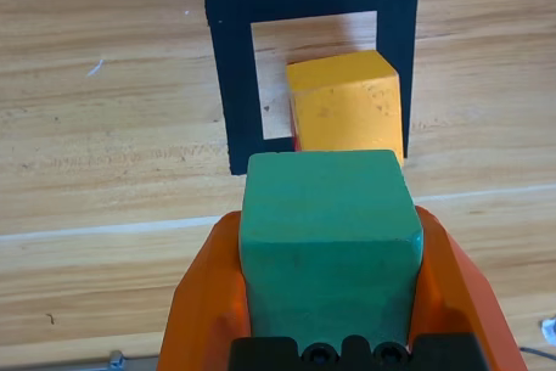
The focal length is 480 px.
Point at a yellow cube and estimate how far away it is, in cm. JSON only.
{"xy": [346, 106], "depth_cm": 17.5}
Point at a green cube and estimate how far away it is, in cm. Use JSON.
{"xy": [327, 236], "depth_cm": 10.5}
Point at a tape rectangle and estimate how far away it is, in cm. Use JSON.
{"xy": [230, 63], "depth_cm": 24.3}
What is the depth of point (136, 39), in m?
0.234
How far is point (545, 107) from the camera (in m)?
0.266
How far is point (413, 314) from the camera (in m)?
0.114
